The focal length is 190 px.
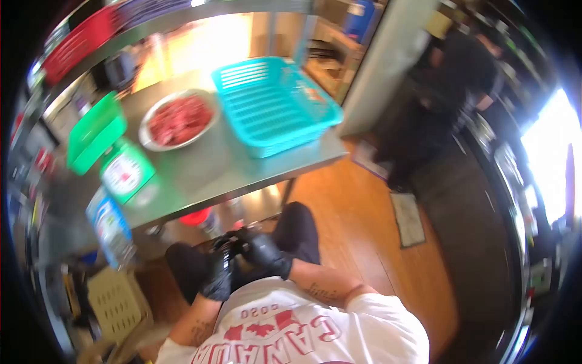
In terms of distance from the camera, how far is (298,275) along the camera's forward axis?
1.276 ft

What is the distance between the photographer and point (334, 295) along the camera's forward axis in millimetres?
365

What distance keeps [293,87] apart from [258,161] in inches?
9.89

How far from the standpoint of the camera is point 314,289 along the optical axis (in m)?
0.379

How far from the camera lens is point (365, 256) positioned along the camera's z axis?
1157mm

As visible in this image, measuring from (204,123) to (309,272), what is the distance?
431 mm

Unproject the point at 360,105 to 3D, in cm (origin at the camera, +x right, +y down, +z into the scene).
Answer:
(51.6, -59.5, 125.7)

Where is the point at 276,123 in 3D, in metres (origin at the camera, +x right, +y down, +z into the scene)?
(-0.044, -0.170, 0.497)

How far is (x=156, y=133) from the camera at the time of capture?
0.347 meters

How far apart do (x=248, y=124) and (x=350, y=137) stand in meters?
1.250

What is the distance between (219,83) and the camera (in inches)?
19.54

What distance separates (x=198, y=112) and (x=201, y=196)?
0.715 feet

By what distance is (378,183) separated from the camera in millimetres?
1486

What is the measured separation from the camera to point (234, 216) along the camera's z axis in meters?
1.115

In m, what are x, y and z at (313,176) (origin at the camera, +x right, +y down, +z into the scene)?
(0.159, -0.059, 1.386)

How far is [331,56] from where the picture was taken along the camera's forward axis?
1.954 meters
